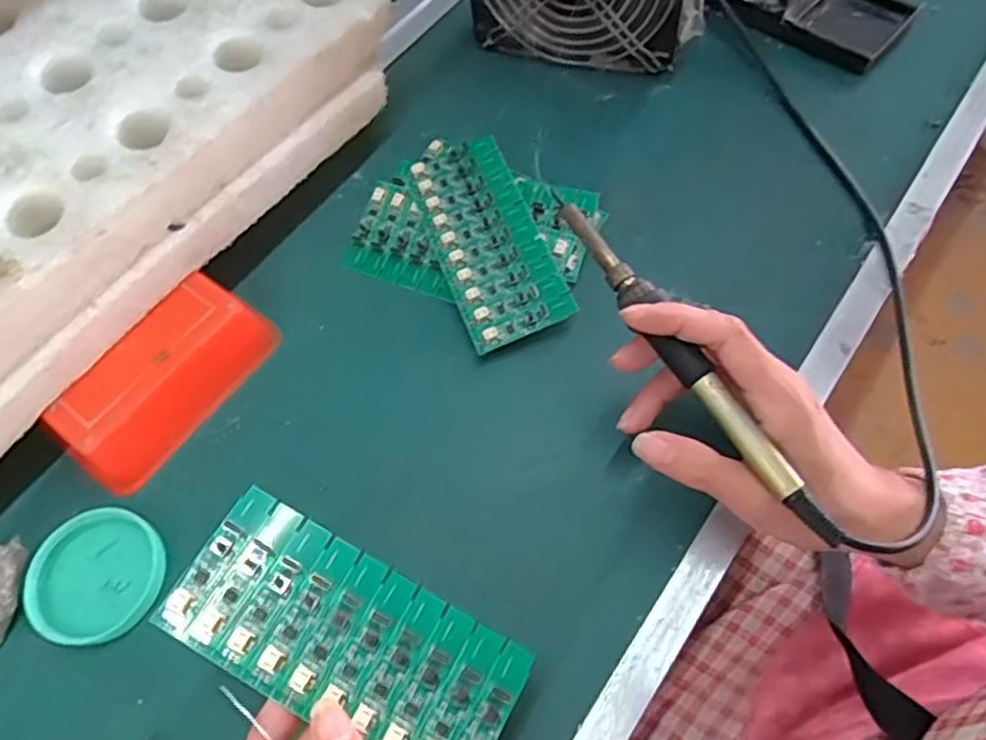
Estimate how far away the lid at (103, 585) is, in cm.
36.3
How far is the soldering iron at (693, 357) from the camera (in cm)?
31.7
